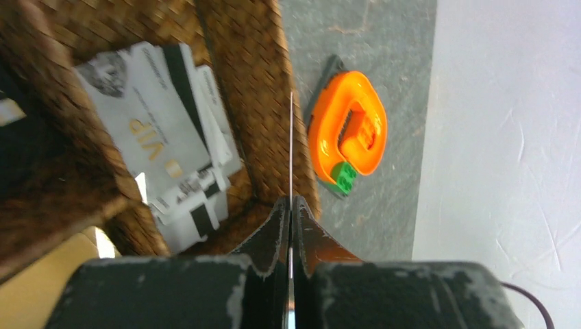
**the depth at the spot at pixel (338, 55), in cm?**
about 34.3 cm

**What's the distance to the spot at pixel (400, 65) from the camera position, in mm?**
about 472 mm

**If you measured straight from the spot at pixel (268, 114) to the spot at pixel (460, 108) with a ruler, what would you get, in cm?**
about 52.0 cm

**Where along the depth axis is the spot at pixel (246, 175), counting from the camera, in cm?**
about 26.1 cm

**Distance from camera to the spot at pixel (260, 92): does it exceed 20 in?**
no

